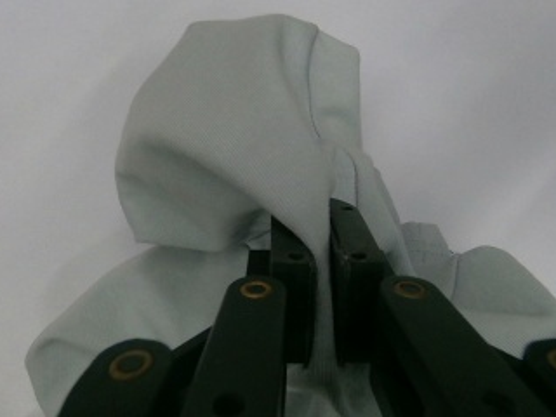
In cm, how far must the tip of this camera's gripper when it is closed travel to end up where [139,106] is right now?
7.0

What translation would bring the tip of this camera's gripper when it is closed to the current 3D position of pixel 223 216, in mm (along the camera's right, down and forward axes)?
(-27, -5, 17)

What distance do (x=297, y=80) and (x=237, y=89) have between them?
0.03 meters

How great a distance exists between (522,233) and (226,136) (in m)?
0.21

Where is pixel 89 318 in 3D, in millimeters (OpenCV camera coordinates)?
(-91, 54, 181)

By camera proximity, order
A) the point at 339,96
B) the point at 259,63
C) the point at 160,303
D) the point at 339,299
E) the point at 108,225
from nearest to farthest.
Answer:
the point at 339,299
the point at 259,63
the point at 339,96
the point at 160,303
the point at 108,225

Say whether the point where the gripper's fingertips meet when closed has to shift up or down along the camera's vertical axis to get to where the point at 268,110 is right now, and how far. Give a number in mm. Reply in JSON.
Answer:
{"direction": "up", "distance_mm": 33}

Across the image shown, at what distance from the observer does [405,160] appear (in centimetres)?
22.7

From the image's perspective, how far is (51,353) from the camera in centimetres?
17.8

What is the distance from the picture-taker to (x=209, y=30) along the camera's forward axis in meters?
0.13

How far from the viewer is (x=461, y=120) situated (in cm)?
23.5

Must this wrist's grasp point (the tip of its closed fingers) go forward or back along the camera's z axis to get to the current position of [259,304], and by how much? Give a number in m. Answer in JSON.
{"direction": "back", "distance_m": 0.045}

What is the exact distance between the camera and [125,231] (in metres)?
0.20

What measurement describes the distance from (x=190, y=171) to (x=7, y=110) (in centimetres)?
15.9

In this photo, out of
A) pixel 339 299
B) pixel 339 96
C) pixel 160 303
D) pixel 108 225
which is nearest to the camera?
pixel 339 299

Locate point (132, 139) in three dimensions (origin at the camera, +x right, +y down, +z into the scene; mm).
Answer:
(-48, -23, 124)

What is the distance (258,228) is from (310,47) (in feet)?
0.22

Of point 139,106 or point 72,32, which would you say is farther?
point 72,32

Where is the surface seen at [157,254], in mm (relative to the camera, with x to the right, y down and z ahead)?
(-61, 23, 189)

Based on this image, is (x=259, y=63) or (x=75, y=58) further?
(x=75, y=58)

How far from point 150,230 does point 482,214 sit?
0.622 ft

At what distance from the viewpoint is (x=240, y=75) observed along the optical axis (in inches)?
4.33

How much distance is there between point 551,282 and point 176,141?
0.769 feet

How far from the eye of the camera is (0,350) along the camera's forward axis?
0.623ft

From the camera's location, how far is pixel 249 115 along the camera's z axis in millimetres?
100

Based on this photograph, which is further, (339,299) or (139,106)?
(139,106)

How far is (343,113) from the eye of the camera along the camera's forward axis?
15.0 centimetres
